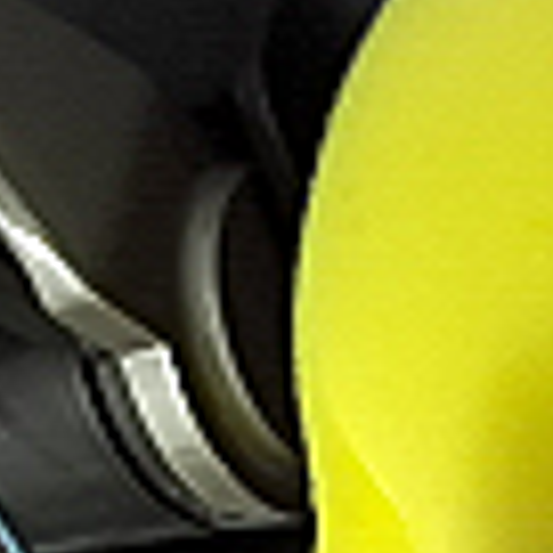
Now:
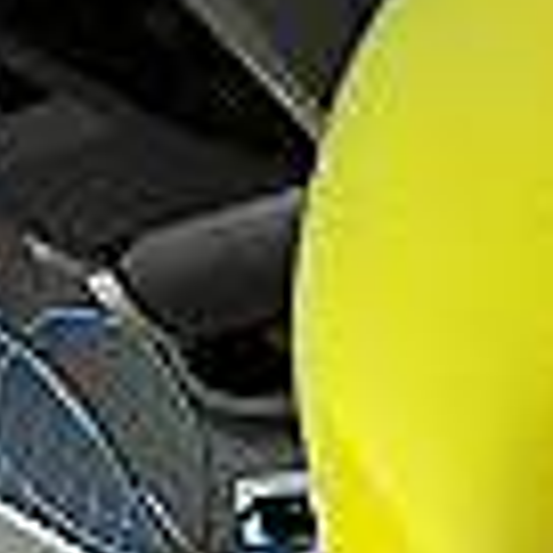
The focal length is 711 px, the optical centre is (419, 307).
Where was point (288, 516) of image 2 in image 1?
out of view
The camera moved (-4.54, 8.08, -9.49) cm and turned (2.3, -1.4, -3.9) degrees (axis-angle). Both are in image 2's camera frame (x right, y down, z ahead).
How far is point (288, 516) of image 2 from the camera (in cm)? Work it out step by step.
Match in image 1: out of view, so can't triangulate
Depth: about 43.6 cm
